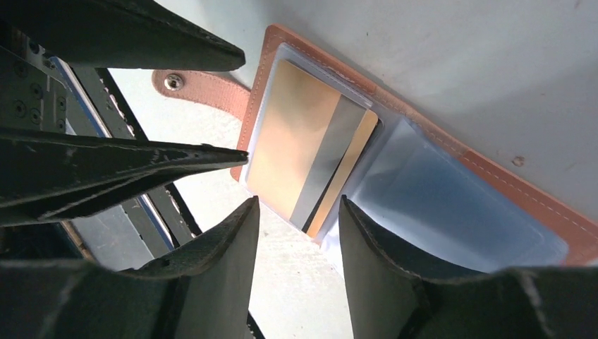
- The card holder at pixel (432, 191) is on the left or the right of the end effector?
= right
